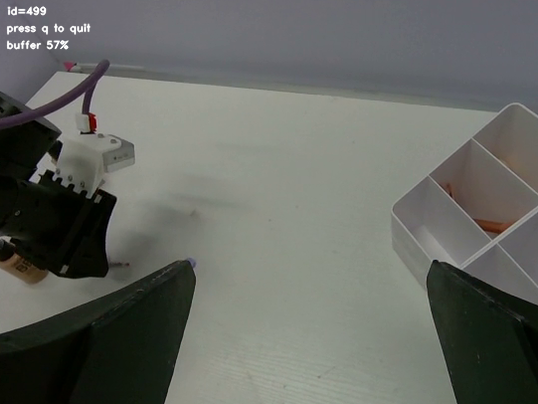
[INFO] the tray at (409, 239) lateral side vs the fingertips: Right.
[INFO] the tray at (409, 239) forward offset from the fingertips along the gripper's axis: 15.5 cm.
